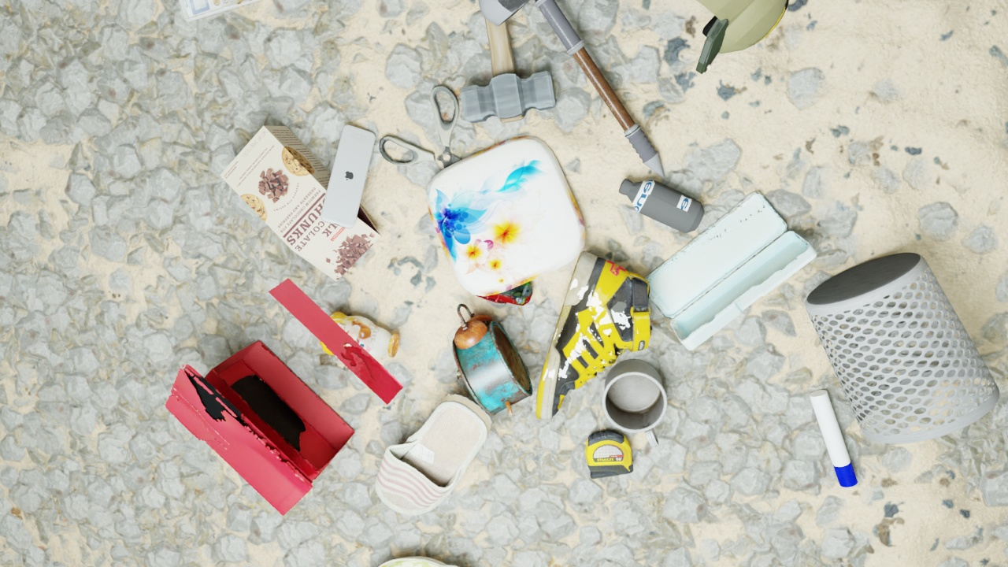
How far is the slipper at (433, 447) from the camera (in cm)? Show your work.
Edges: (383, 504), (480, 408)
Actual size parallel to the image plane ≈ 19.2 cm
Apparent size = √((480 − 383)² + (504 − 408)²) = 136 px
Focal length ≈ 720 px
Distance from the camera = focal length × actual size / apparent size = 720 × 19.2 / 136 = 101.6 cm
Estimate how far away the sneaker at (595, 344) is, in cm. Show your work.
Edges: (598, 256), (547, 418)
Actual size parallel to the image plane ≈ 22.6 cm
Apparent size = √((598 − 547)² + (418 − 256)²) = 170 px
Distance from the camera = focal length × actual size / apparent size = 720 × 22.6 / 170 = 95.7 cm
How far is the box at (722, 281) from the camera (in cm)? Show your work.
Edges: (663, 315), (786, 222)
Actual size parallel to the image plane ≈ 19.8 cm
Apparent size = √((786 − 663)² + (315 − 222)²) = 154 px
Distance from the camera = focal length × actual size / apparent size = 720 × 19.8 / 154 = 92.6 cm
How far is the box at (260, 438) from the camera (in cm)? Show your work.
Edges: (181, 366), (311, 489)
Actual size parallel to the image plane ≈ 22.6 cm
Apparent size = √((311 − 181)² + (489 − 366)²) = 179 px
Distance from the camera = focal length × actual size / apparent size = 720 × 22.6 / 179 = 90.9 cm
